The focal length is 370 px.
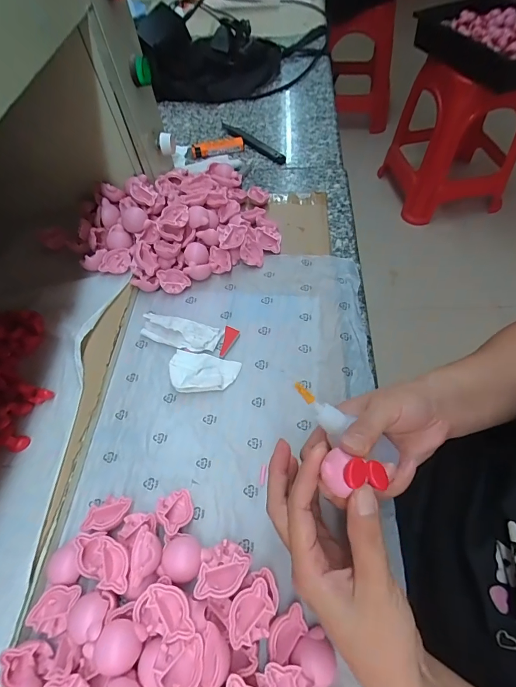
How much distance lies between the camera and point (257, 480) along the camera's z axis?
299mm

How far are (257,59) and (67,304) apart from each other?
2.106 feet

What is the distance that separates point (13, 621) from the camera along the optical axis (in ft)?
0.82

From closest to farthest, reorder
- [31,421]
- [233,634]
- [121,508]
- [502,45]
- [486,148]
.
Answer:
[233,634] → [121,508] → [31,421] → [502,45] → [486,148]

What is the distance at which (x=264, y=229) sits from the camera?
0.44 m

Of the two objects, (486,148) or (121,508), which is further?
(486,148)

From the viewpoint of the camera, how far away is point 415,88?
1.68 m

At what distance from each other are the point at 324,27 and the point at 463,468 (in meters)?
0.99

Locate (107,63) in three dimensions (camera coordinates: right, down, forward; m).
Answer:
(-0.140, -0.261, 0.346)

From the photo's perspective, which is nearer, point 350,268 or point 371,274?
point 350,268

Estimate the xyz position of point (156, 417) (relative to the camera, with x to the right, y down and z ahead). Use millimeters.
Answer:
(-91, 67, 334)

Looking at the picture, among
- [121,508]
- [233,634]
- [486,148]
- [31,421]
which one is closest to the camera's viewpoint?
[233,634]

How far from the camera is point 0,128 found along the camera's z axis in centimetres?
40.8

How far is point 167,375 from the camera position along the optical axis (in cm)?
35.8

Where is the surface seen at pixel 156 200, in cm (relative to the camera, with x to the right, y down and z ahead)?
(-11.8, -16.6, 43.0)

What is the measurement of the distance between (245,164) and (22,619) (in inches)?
22.43

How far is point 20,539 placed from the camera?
275 millimetres

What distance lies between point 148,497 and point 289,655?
14.6 centimetres

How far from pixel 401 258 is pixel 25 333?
1641mm

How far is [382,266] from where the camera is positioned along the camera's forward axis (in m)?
1.70

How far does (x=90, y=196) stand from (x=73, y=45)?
0.16 m

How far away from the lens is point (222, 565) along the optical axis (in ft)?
0.82

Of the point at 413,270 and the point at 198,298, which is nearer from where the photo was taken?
the point at 198,298
